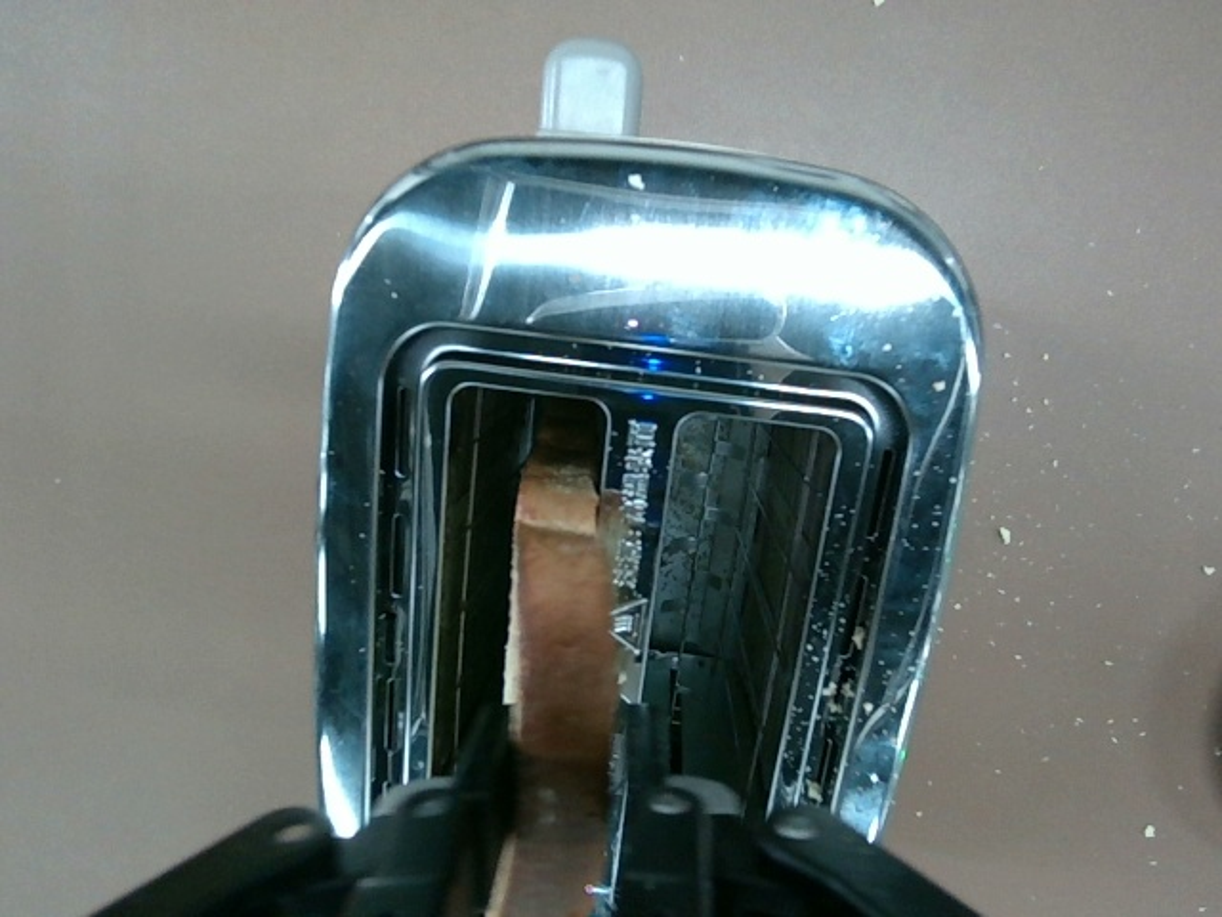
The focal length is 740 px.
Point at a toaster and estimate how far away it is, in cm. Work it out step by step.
Position in the image: (757, 323)
Opposite edges: (322, 478), (959, 504)
Apparent size = √((959 - 322)² + (504 - 478)²) = 638 px
Real size ≈ 14.7 cm
Depth = focal length · real size / apparent size = 740 · 14.7 / 638 = 17.1 cm
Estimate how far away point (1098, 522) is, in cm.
34.7
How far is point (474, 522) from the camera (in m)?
0.19
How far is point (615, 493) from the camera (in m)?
0.17
